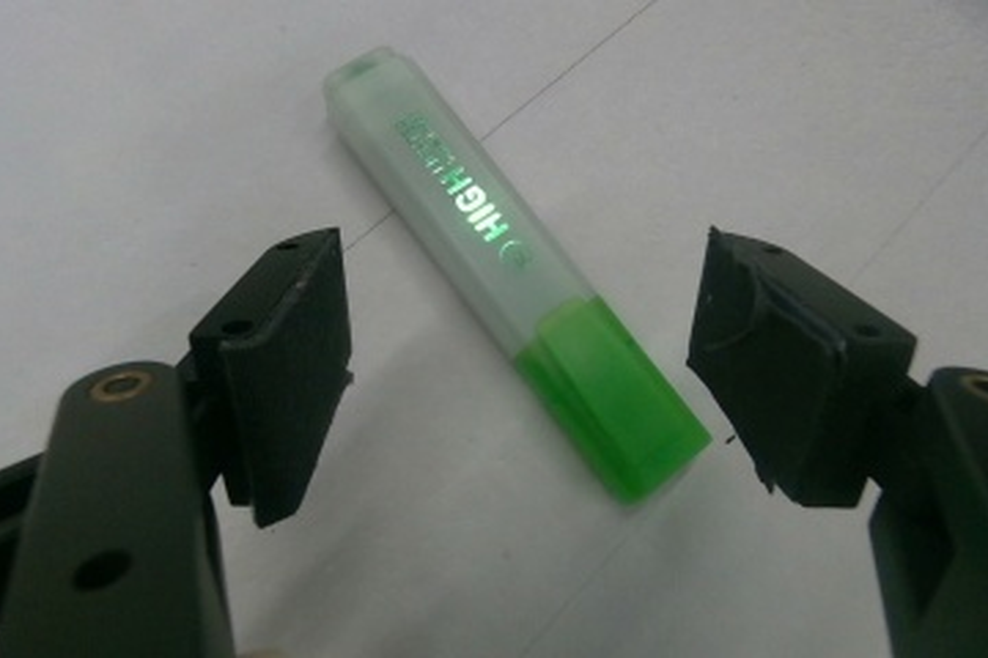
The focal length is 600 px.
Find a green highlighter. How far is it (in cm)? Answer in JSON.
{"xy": [638, 434], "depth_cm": 12.0}
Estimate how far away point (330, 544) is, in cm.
12.1
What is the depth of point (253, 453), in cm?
7.9
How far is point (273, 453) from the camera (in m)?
0.081
